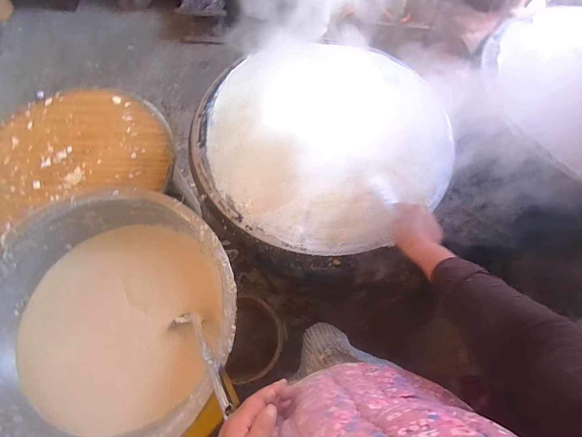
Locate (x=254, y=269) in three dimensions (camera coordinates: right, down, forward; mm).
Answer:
(-162, 228, 1308)

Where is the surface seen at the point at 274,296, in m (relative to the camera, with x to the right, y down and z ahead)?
(-0.070, 0.334, 1.273)

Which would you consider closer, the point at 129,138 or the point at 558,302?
the point at 129,138

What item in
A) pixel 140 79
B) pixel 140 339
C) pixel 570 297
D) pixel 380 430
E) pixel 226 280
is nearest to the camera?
pixel 380 430

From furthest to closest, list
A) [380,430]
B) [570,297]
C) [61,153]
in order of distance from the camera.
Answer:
[570,297] → [61,153] → [380,430]

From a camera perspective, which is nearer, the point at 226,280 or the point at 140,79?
the point at 226,280

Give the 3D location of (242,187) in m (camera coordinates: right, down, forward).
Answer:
(-0.109, -0.069, 0.664)

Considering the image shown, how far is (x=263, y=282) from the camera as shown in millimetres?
1298

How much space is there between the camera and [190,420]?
1.741 ft

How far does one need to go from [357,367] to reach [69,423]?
25.47 inches

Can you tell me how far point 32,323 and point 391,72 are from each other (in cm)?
112.6

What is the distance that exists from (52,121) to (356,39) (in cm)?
215.1

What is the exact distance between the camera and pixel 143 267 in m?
0.737

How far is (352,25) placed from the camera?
2118 millimetres

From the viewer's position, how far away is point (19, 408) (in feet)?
1.982

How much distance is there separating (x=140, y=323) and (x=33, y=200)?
51.8 cm

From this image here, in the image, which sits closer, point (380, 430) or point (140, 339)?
point (380, 430)

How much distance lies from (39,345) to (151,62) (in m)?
1.734

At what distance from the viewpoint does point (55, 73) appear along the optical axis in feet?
5.664

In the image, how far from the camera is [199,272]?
2.422 ft

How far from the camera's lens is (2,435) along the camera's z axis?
548 millimetres

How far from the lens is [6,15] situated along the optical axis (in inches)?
72.14

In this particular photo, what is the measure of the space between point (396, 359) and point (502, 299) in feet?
3.522
